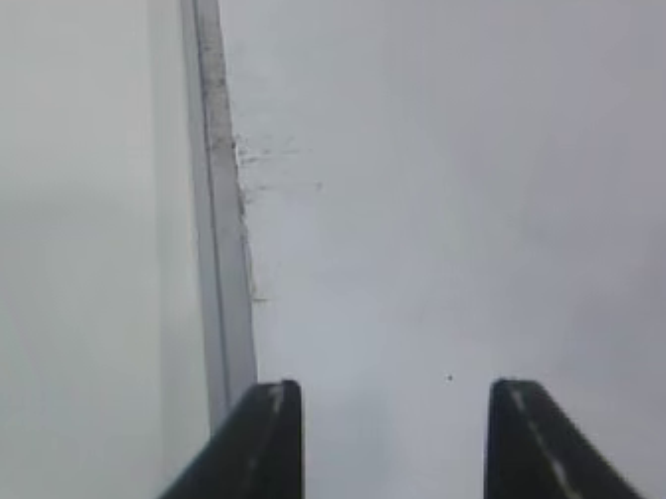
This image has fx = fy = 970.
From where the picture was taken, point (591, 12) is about 0.46 m away.
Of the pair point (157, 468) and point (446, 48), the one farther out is point (446, 48).
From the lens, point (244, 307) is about 0.36 m away.
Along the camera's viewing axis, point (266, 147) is 0.41 m out.
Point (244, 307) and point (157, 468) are 0.06 m apart.
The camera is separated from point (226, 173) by 0.40 m.
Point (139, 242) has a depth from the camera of 0.39 m.
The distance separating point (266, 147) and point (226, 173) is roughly 0.02 m.
